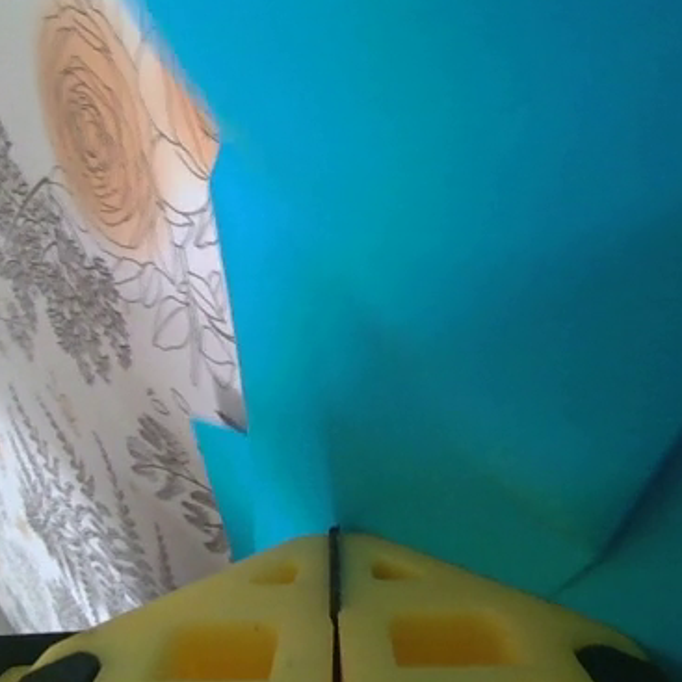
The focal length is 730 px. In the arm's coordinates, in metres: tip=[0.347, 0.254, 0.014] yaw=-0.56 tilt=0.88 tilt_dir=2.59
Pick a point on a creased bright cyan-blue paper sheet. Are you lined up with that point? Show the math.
Creased bright cyan-blue paper sheet: at (569, 253)
Where the gripper would land if lowered straight down: (355, 555)
Gap right in the image ≈ 0.026 m
Gap up in the image ≈ 0.051 m
Image right, in the arm's axes = (cos(yaw), sin(yaw)) = (cos(-0.56), sin(-0.56)) = (0.847, -0.531)
Image up, in the arm's axes = (-sin(yaw), cos(yaw)) = (0.531, 0.847)
Move = gap right · image right + gap up · image up = 0.026 · (0.847, -0.531) + 0.051 · (0.531, 0.847) = (0.049, 0.029) m
Goal = tip + move = (0.347, 0.254) + (0.049, 0.029) = (0.396, 0.283) m
Length of the move = √(0.049² + 0.029²) = 0.057 m
Lined up (within 0.02 m)? 0.057 ≥ 0.02, so no
